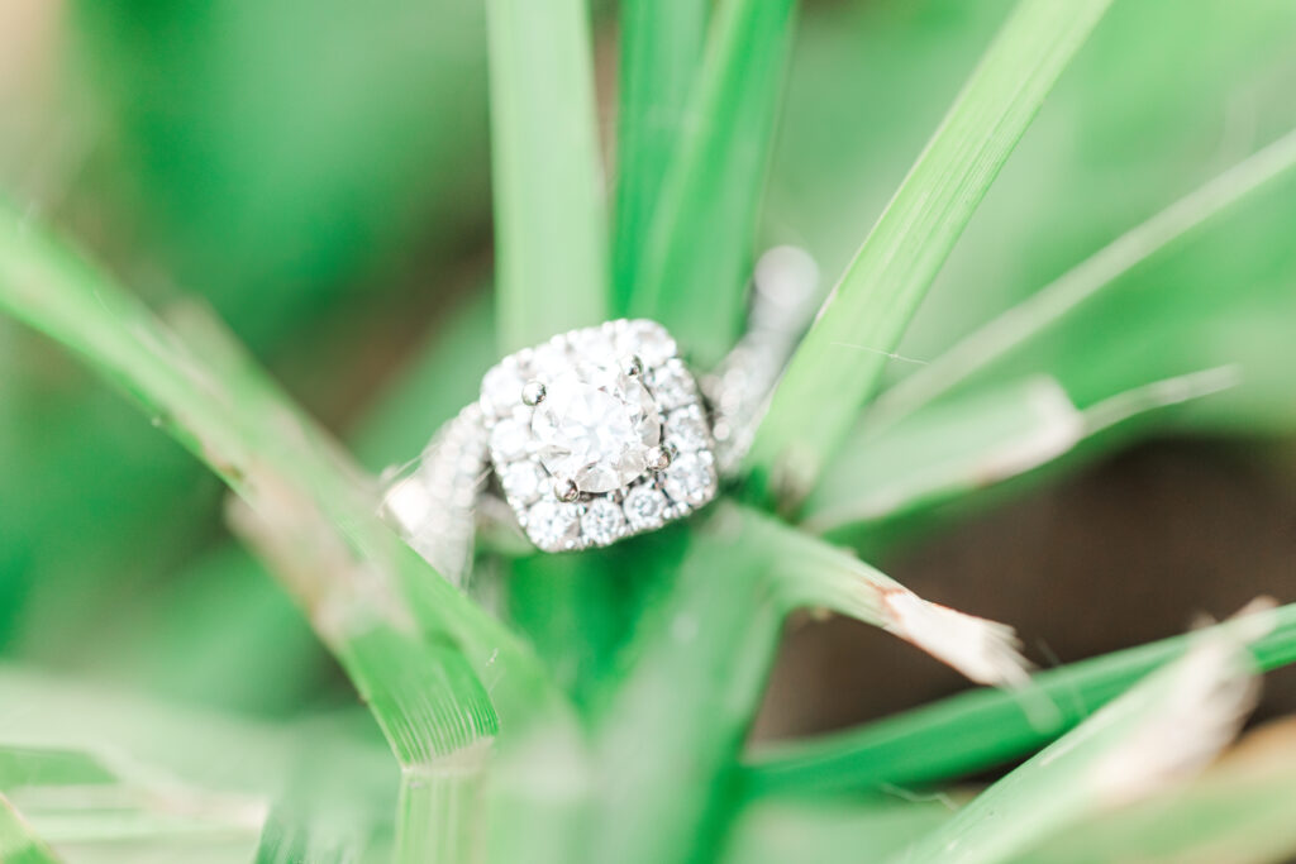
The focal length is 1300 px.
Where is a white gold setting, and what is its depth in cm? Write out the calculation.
Pixel: (600, 430)
Opposite edges: (401, 531), (818, 299)
Span in pixels = √((818 − 401)² + (531 − 299)²) = 477 px
Physical span ≈ 2.0 cm
Depth = focal length × physical span / span in pixels = 1300 × 2.0 / 477 = 5.5 cm
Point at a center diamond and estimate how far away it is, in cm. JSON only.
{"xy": [596, 428], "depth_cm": 5.6}
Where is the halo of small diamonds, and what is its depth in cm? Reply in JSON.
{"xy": [609, 442], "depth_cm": 5.5}
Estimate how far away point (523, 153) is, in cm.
4.9
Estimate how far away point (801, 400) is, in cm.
4.5
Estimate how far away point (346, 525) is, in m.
0.038
